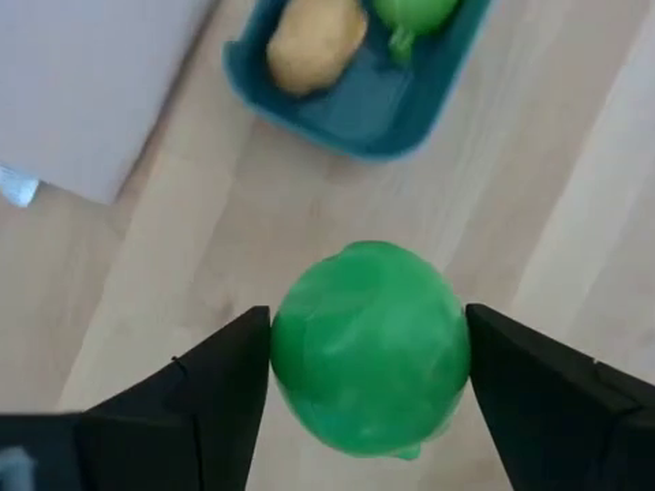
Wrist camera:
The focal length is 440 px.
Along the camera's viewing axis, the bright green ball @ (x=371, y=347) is 8 cm out.
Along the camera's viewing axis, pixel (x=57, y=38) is 22 cm out.
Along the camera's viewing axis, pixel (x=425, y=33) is 23 cm out.
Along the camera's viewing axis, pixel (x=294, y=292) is 9 cm out.
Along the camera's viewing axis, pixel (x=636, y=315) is 28 cm out.
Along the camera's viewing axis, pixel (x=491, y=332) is 9 cm out.
